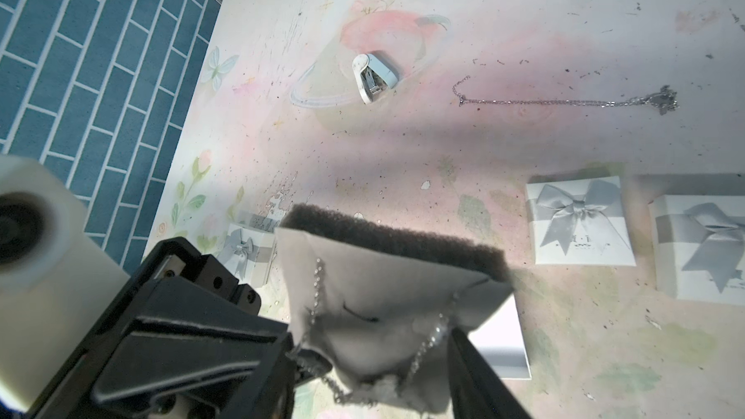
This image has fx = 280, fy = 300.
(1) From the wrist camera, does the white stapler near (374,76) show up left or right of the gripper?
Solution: right
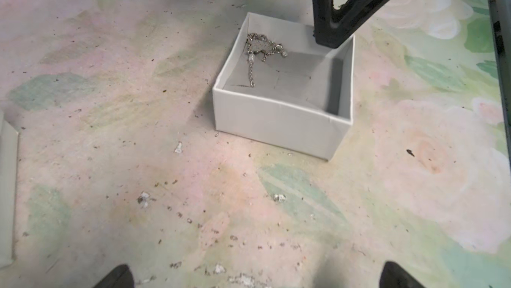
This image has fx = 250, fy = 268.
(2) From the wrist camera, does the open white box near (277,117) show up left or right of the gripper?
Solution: right
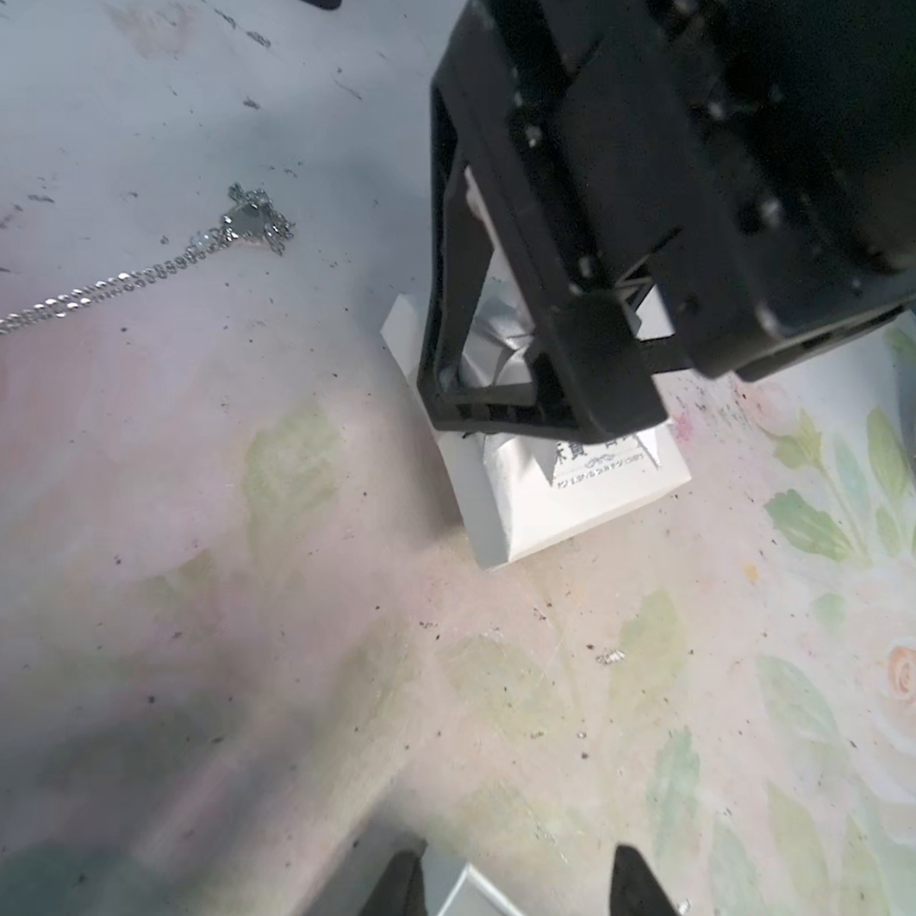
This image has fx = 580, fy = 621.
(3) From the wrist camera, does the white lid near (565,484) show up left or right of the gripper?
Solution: right
